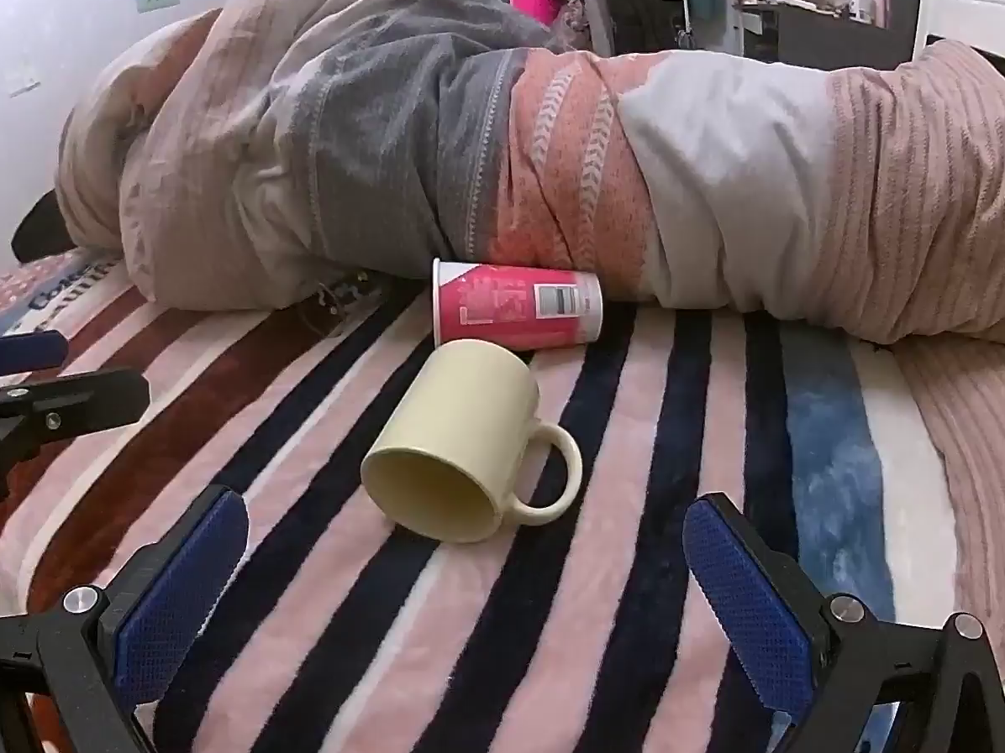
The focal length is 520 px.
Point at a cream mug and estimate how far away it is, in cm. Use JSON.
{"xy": [478, 437], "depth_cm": 26.7}
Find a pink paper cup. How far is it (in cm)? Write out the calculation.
Location: (515, 308)
Edges: (433, 302), (602, 313)
Apparent span = sqrt((602 - 433)**2 + (313 - 302)**2) = 169 px
Physical span ~ 12.8 cm
Depth = focal length * physical span / apparent span = 520 * 12.8 / 169 = 39.4 cm
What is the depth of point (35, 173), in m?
1.631
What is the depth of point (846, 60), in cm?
92.4
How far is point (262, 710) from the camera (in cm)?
20.0
